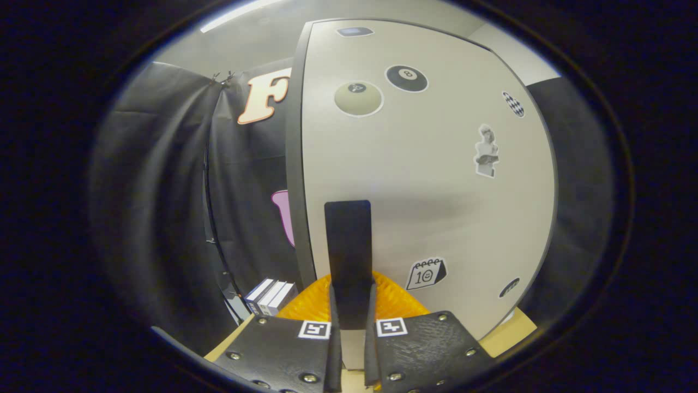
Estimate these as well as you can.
I need to know which is nearer the camera, the point at (462,302) or the door at (425,180).
Answer:
The door at (425,180)
Along the viewing direction, how far away is the point at (232,154)?
Answer:
About 63.6cm
does the point at (426,107) exceed 7cm in distance from the camera
(Y/N)
Answer:
Y
Distance of the point at (423,290) from the lens?
Answer:
About 15.5cm
How far is the point at (441,224) from where the picture was taken?
Answer:
About 14.4cm
How much distance separates the camera from the point at (311,192)?
Answer:
About 13.7cm
For this image, determine the depth of the point at (450,265).
Answer:
About 15.2cm
The point at (441,224) is how far from the door at (425,180)?
Answer:
About 4.8cm
